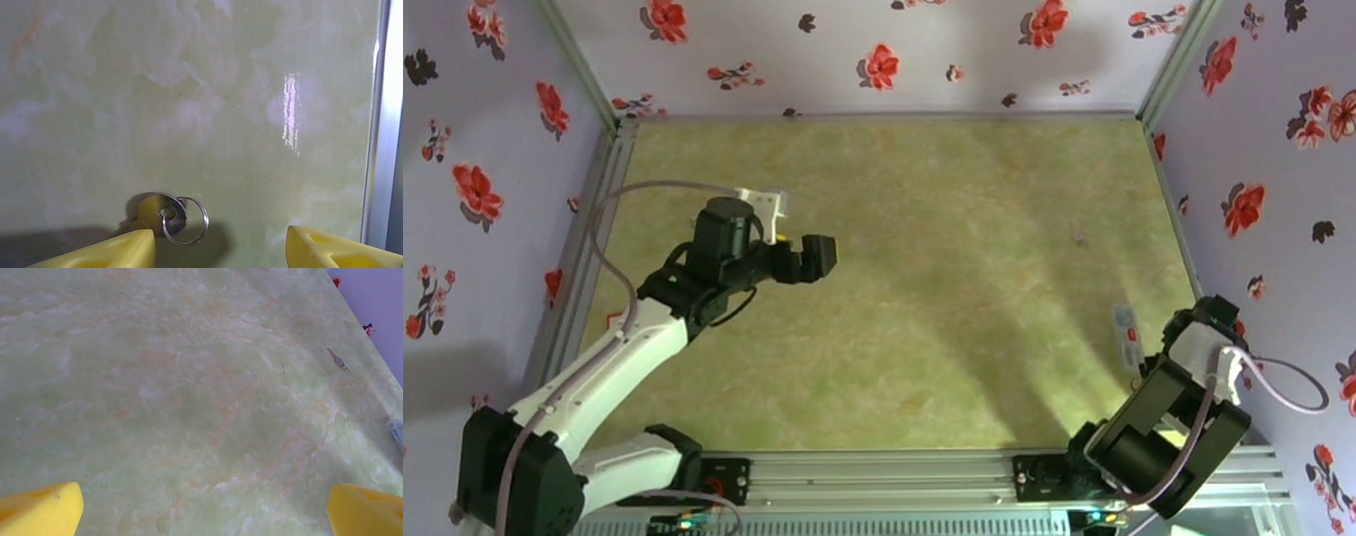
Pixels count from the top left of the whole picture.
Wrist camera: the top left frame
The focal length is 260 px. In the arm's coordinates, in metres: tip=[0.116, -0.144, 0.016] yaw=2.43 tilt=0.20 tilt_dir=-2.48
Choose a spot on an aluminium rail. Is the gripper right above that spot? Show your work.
Aluminium rail: pixel (401, 111)
Spot straight below the gripper: (220, 225)
Gap right in the picture ≈ 0.070 m
Gap up in the picture ≈ 0.042 m
Picture right, in the arm's axes = (cos(yaw), sin(yaw)) = (cos(2.43), sin(2.43)) = (-0.757, 0.653)
Picture up, in the arm's axes = (-sin(yaw), cos(yaw)) = (-0.653, -0.757)
Move = gap right × picture right + gap up × picture up = 0.070 × (-0.757, 0.653) + 0.042 × (-0.653, -0.757) = (-0.080, 0.014) m
Goal = tip + move = (0.116, -0.144) + (-0.080, 0.014) = (0.036, -0.130) m
Length of the move = √((-0.080)² + 0.014²) = 0.081 m
Lined up (within 0.02 m)? 0.081 ≥ 0.02, so no
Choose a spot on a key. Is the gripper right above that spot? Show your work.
Key: pixel (153, 212)
Spot straight below the gripper: (220, 225)
Gap right in the picture ≈ -0.025 m
Gap up in the picture ≈ 0.008 m
Picture right, in the arm's axes = (cos(yaw), sin(yaw)) = (cos(2.43), sin(2.43)) = (-0.757, 0.653)
Picture up, in the arm's axes = (-sin(yaw), cos(yaw)) = (-0.653, -0.757)
Move = gap right × picture right + gap up × picture up = -0.025 × (-0.757, 0.653) + 0.008 × (-0.653, -0.757) = (0.014, -0.022) m
Goal = tip + move = (0.116, -0.144) + (0.014, -0.022) = (0.130, -0.166) m
Length of the move = √(0.014² + (-0.022)²) = 0.026 m
Lined up (within 0.02 m)? 0.026 ≥ 0.02, so no
